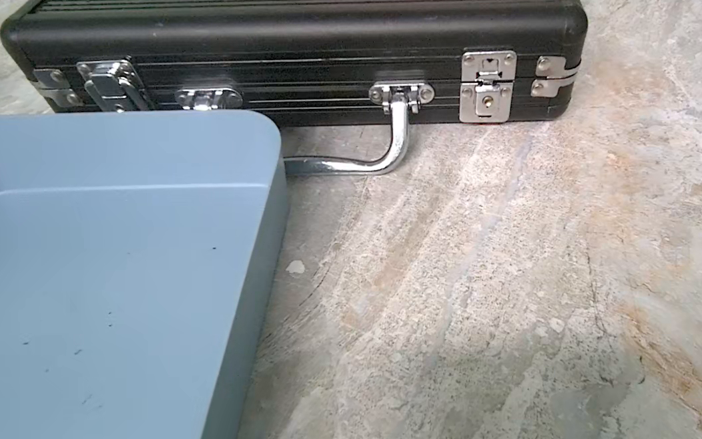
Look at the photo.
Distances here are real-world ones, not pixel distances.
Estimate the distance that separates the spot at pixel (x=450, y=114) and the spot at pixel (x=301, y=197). 9.4 centimeters
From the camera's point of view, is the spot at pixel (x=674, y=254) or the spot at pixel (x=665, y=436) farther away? The spot at pixel (x=674, y=254)
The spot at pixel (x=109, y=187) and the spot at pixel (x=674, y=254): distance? 29.4 centimeters
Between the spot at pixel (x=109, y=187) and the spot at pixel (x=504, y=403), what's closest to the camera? The spot at pixel (x=504, y=403)
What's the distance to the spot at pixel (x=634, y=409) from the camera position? 16.0 centimeters
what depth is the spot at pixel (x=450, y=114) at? 25.1 centimeters
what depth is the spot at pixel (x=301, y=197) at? 24.8 centimeters
